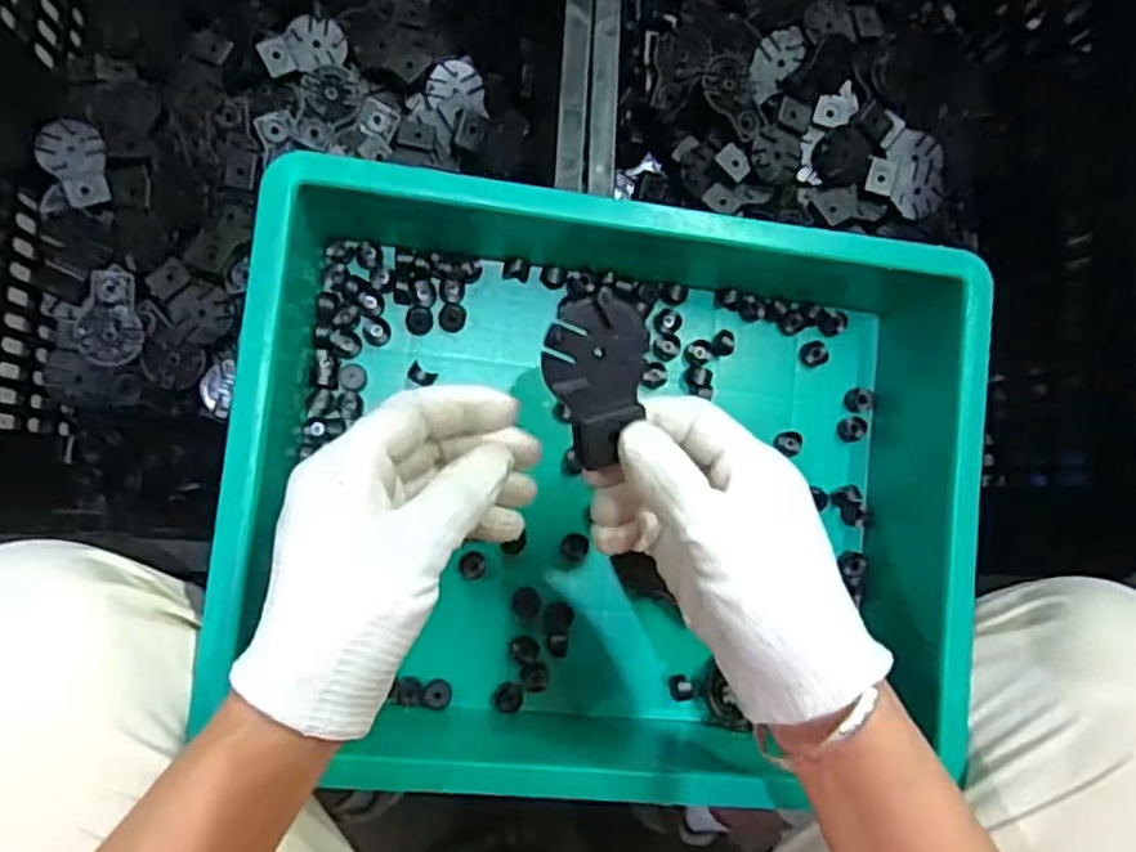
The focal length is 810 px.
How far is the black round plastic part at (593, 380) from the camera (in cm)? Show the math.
Edges: (598, 292), (592, 471)
Actual size ≈ 6.7 cm
Size in the image = √((598 - 592)² + (471 - 292)²) = 179 px
Depth = focal length · actual size / size in the image = 810 · 6.7 / 179 = 30.3 cm
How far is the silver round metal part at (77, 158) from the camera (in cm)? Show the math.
Edges: (73, 119), (74, 208)
Actual size ≈ 5.8 cm
Size in the image = √((74 - 73)² + (208 - 119)²) = 89 px
Depth = focal length · actual size / size in the image = 810 · 5.8 / 89 = 52.8 cm
